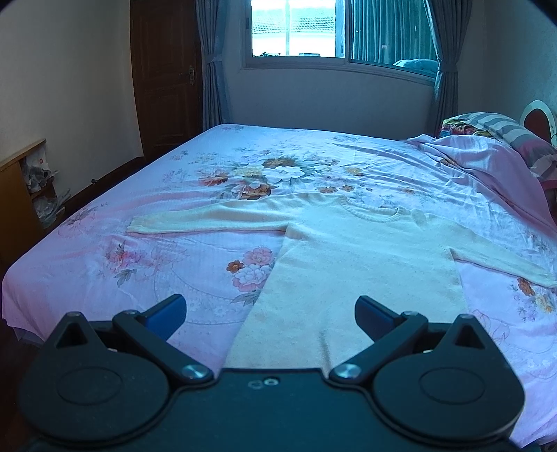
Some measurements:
How far are the point at (157, 254) and the point at (348, 93) from each other? Answer in m.
1.920
Work out whether the point at (398, 158) or the point at (316, 288) is the more distant one.
point at (398, 158)
Can you tell how much farther the camera is from the point at (310, 48) than from the point at (107, 219)? Answer in m.
1.166
what's the real distance the point at (398, 158) to the point at (107, 219)
Answer in m.
1.089
Give the depth of the point at (348, 93) relative to the camera. Answer in m.
1.770
Tell me the distance between the camera and the point at (385, 328). Answer in m.
0.100
Between the point at (310, 48) and the point at (385, 328), what's the distance? Answer in m.
2.376
How far does the point at (157, 254) lie from the point of view of this shot? Answer in m.
0.506
